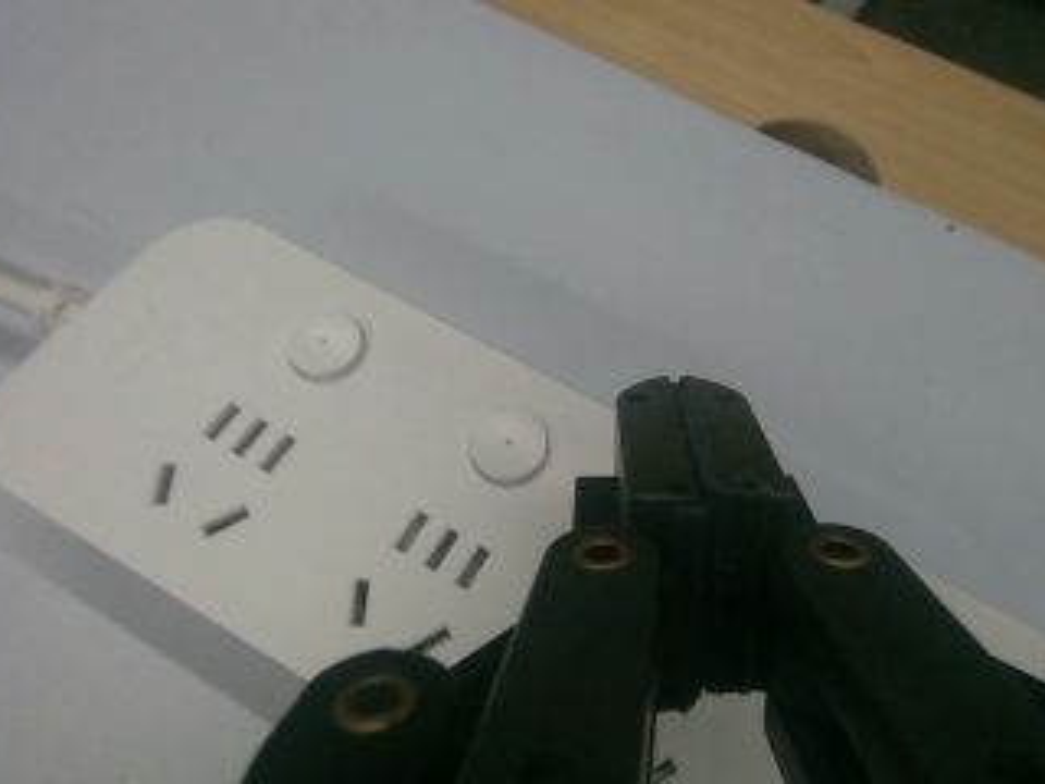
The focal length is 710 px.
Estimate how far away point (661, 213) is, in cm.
20.1
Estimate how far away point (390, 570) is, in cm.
12.0
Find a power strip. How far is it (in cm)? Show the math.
Position in the image: (269, 432)
Edge pixels: (192, 607), (389, 298)
Size in the image = √((389 - 192)² + (607 - 298)²) = 366 px
True size ≈ 6.6 cm
Depth = focal length · true size / size in the image = 710 · 6.6 / 366 = 12.8 cm
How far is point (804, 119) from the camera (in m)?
0.25
